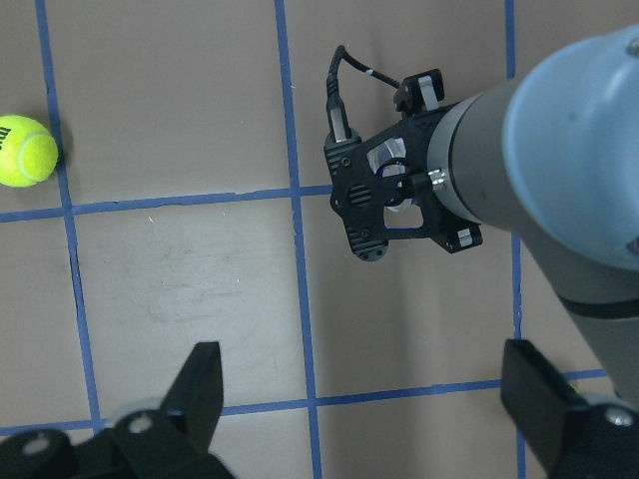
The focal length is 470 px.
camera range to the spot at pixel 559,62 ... 15.5cm
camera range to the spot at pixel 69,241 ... 48.9cm
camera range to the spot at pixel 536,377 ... 11.9cm
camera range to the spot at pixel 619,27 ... 49.8cm
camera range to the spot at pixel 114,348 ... 50.6cm
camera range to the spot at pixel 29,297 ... 49.4cm
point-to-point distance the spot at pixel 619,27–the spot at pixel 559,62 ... 44.8cm
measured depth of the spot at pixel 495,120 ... 18.3cm
